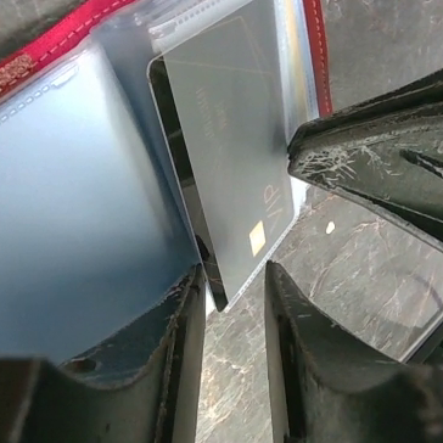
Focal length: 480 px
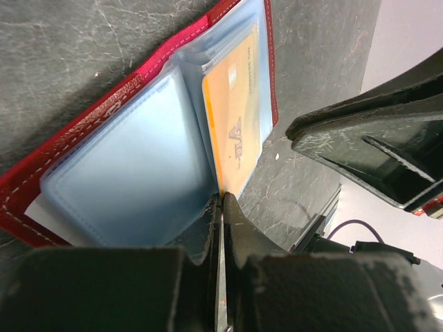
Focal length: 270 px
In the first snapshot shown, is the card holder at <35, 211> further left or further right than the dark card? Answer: Left
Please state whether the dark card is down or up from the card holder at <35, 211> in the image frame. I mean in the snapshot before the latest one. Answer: Up
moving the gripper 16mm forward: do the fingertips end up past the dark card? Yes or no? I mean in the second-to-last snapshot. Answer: No
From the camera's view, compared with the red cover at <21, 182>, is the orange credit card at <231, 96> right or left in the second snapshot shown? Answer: Right
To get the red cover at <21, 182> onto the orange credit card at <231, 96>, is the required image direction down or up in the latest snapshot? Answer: Up
